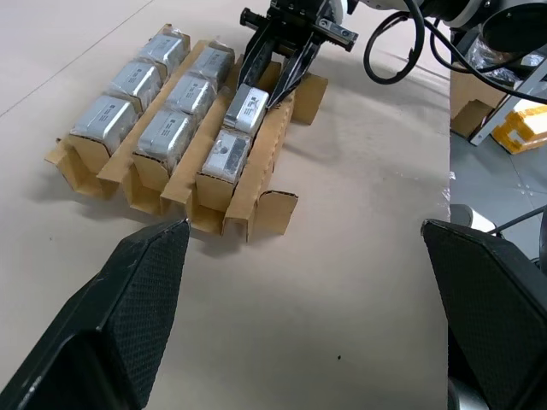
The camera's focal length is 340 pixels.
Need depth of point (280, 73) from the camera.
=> Roughly 29.3 cm.
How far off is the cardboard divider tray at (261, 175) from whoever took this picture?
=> I'd estimate 23.5 cm.
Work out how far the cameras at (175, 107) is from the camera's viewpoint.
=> 24.1 cm from the camera.
